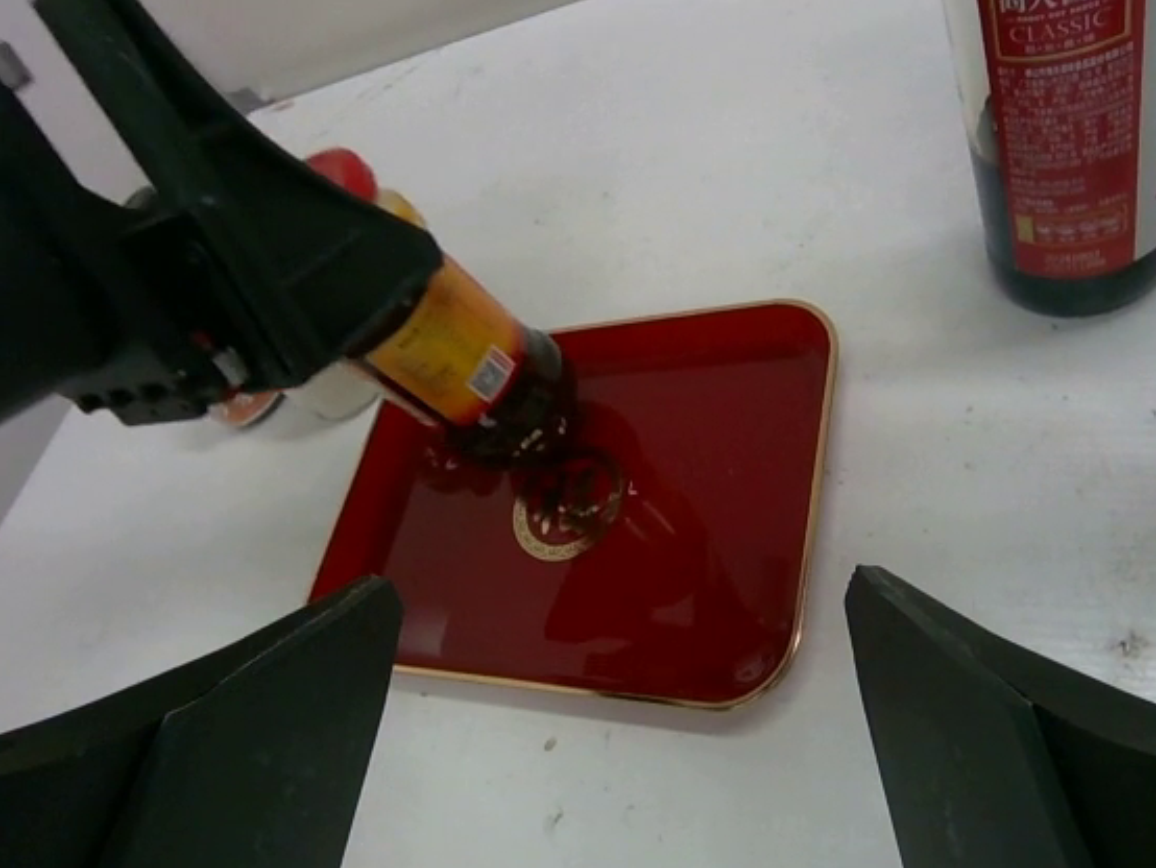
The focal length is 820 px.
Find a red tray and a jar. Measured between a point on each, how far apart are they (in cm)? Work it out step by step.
Red tray: pixel (687, 497), depth ≈ 33.3 cm
Jar: pixel (468, 362), depth ≈ 30.1 cm
Difference in the image plane ≈ 9.6 cm
Depth difference = 33.3 − 30.1 = 3.2 cm
Straight-line distance = √(difference in the image plane² + depth difference²) = √(9.6² + 3.2²) = 10.1 cm
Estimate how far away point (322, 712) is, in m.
0.114
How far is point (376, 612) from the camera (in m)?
0.137
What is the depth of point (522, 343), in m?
0.323
